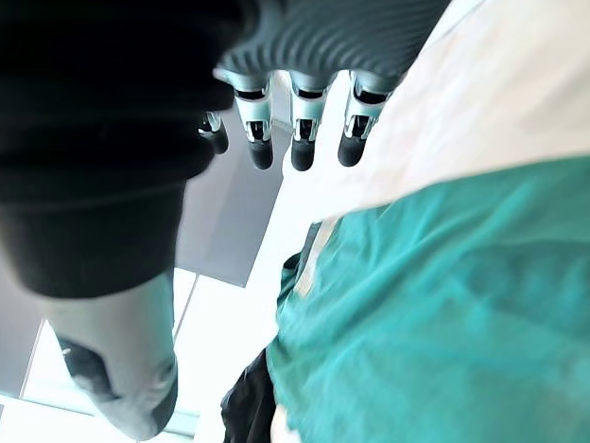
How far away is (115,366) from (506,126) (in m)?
0.250

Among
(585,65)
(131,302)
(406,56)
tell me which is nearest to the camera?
(131,302)

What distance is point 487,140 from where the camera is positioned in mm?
211

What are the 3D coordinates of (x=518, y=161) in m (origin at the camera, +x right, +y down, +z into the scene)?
(0.136, -0.036, 0.179)

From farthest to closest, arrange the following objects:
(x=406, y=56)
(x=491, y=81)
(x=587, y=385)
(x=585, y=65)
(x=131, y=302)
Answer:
(x=491, y=81) → (x=585, y=65) → (x=587, y=385) → (x=406, y=56) → (x=131, y=302)

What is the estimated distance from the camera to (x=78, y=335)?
58 millimetres

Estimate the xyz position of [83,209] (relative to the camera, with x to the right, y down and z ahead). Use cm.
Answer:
(-3.6, -0.2, 4.8)

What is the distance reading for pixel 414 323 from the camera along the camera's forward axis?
0.193 metres

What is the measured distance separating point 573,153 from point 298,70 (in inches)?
6.28

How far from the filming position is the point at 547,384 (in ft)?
0.406

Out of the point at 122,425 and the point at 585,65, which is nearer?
the point at 122,425

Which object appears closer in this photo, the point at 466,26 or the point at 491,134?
the point at 491,134

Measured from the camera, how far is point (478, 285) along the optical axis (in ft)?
0.545

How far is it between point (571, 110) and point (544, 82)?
0.112 ft

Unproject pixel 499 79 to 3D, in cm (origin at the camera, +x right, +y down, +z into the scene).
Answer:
(15.1, -10.4, 21.9)

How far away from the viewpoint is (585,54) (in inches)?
6.30

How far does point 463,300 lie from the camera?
0.557ft

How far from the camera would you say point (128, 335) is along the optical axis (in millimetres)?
62

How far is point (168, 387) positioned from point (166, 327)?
22 mm

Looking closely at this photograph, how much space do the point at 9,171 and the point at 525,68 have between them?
10.69 inches

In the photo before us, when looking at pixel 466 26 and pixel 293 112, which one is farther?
pixel 466 26

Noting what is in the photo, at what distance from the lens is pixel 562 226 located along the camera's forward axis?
0.144 meters

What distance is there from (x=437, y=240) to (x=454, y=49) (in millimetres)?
205
